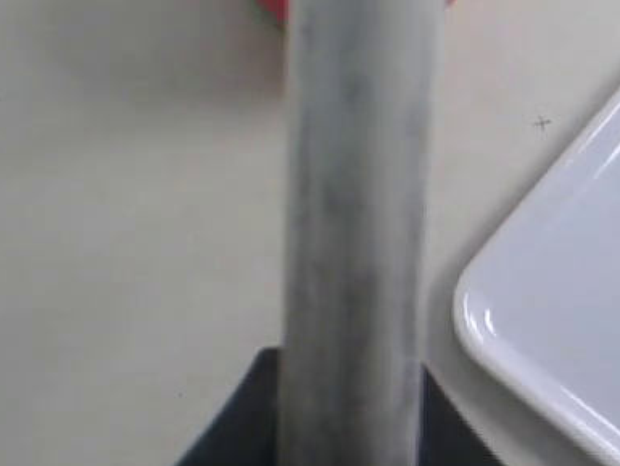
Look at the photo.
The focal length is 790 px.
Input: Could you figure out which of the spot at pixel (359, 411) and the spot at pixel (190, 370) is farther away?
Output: The spot at pixel (190, 370)
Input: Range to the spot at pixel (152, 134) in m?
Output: About 0.389 metres
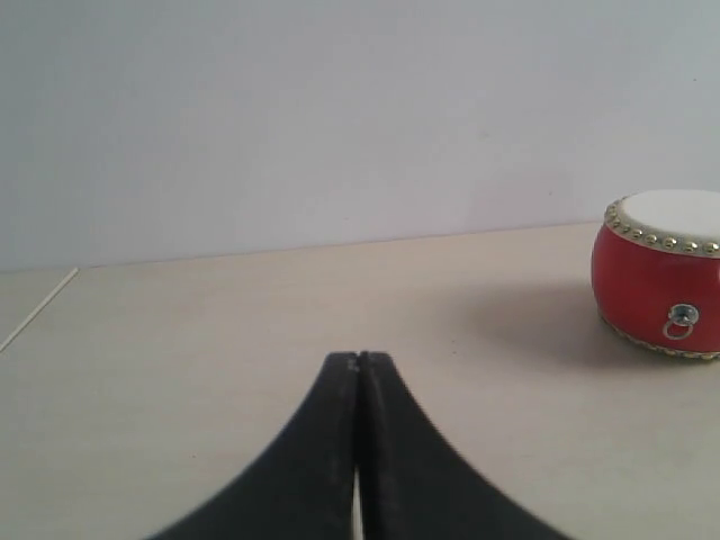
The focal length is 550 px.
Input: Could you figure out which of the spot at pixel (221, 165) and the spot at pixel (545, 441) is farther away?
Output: The spot at pixel (221, 165)
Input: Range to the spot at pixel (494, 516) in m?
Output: About 0.063 metres
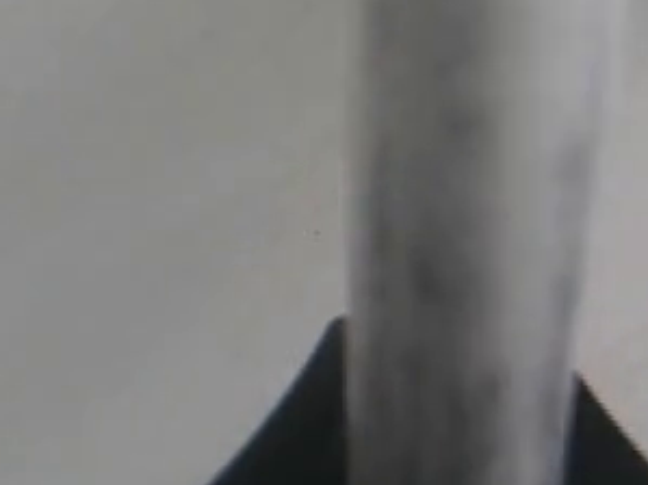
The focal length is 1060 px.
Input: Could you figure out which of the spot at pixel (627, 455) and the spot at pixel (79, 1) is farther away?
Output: The spot at pixel (79, 1)
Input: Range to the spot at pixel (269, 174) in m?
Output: About 0.278 metres
